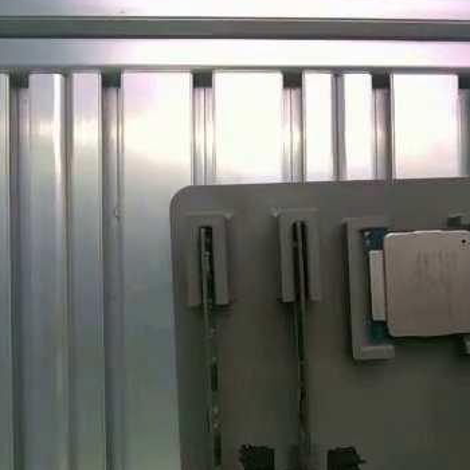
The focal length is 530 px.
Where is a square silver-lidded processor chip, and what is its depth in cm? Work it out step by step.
Location: (430, 274)
Edges: (428, 232), (433, 336)
Apparent size = sqrt((433 - 428)**2 + (336 - 232)**2) = 104 px
Actual size ~ 4.3 cm
Distance = focal length * actual size / apparent size = 530 * 4.3 / 104 = 21.9 cm
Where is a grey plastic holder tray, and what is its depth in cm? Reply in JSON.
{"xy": [442, 415], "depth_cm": 22.8}
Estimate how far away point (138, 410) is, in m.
0.227
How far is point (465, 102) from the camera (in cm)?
24.3
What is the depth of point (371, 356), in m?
0.216
